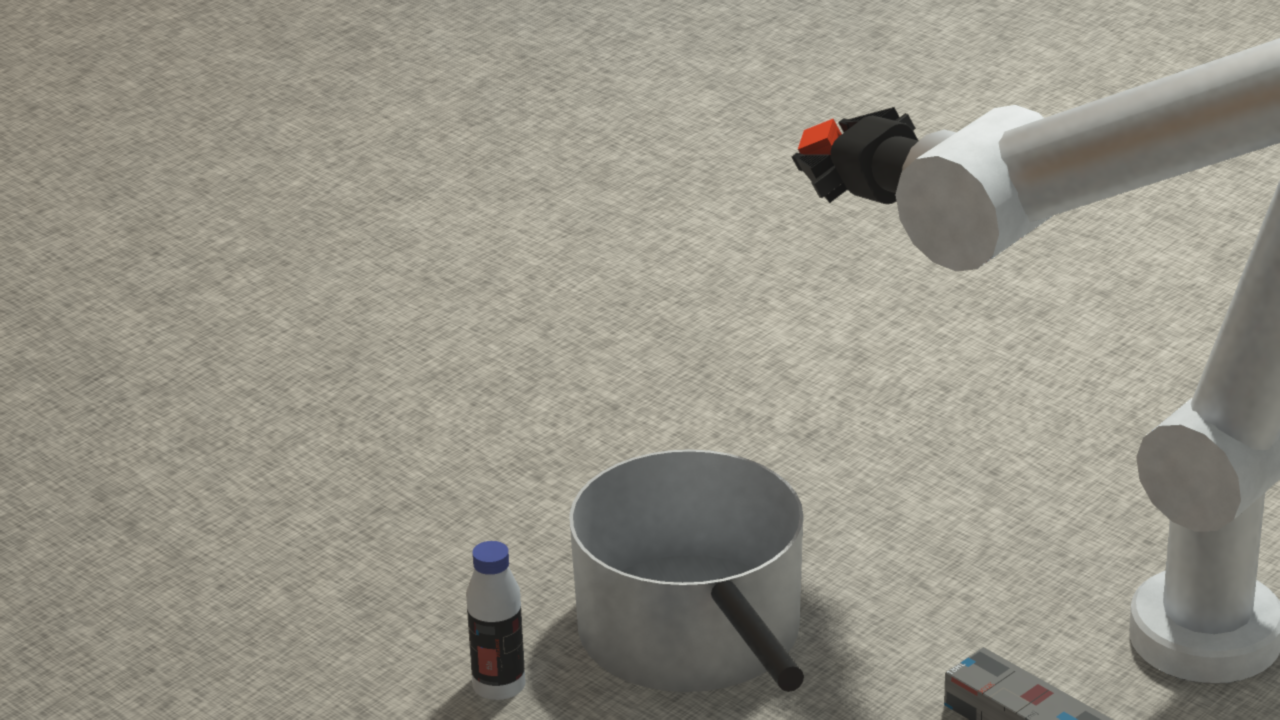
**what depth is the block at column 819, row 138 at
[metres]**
2.66 m

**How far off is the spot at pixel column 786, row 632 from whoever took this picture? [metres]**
2.61 m

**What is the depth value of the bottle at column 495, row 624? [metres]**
2.54 m

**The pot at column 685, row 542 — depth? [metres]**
2.74 m

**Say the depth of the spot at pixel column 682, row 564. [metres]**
2.74 m

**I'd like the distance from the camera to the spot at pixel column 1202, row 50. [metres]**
3.58 m

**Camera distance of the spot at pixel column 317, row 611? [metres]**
2.70 m

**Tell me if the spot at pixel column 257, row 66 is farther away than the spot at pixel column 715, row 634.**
yes

